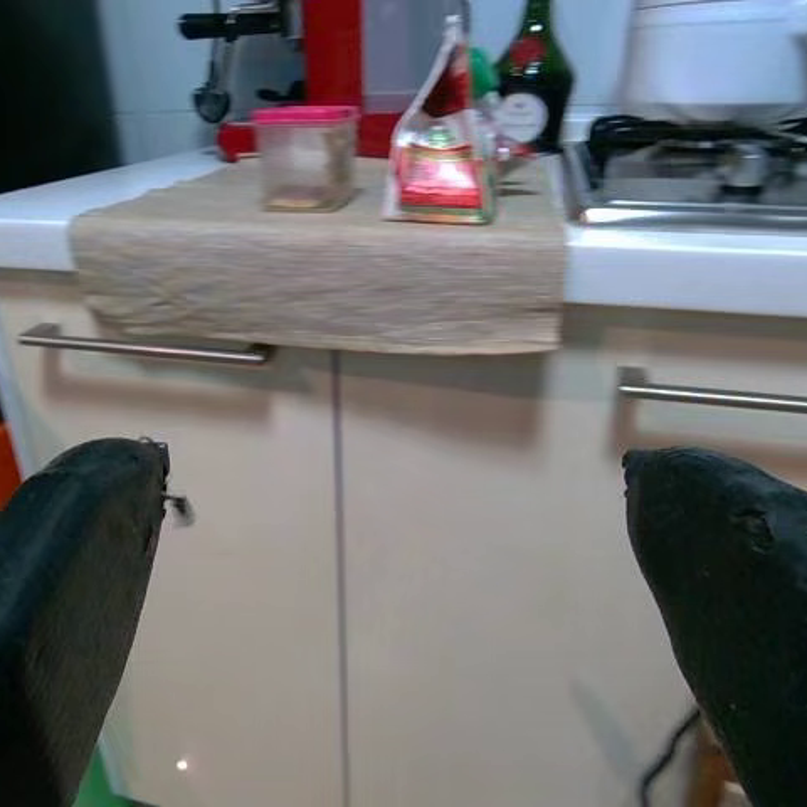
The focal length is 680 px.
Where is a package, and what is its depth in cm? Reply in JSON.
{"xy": [439, 184], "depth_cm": 42.3}
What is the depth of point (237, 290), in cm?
44.9
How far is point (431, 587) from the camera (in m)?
0.541
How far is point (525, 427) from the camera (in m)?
0.458
